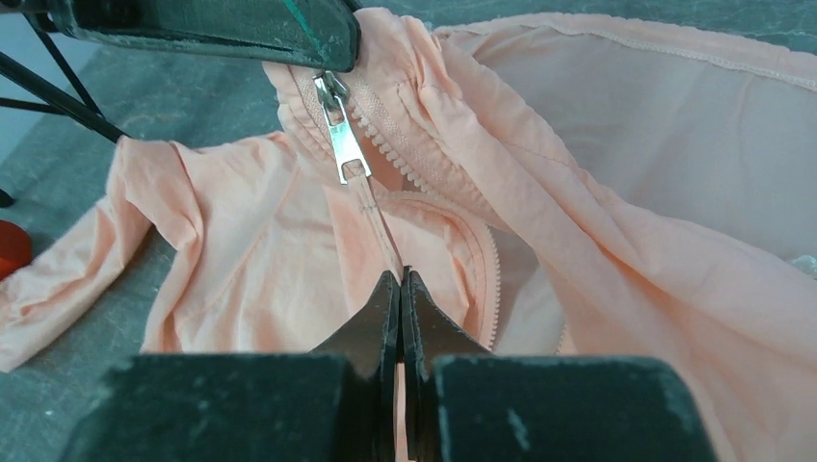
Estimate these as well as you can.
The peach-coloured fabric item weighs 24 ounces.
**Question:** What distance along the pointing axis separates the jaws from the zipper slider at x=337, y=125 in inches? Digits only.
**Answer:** 1.0

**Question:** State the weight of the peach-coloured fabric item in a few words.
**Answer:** 24 ounces

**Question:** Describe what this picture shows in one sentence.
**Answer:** A dark gripper holds the pull of a metal zipper on a peach-coloured garment that is spread over a dark green surface and partly held up by another dark device.

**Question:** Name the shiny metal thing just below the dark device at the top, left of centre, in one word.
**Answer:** Zipper

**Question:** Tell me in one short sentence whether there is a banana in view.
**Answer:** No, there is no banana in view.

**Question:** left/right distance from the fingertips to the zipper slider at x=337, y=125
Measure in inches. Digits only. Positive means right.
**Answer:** -0.8

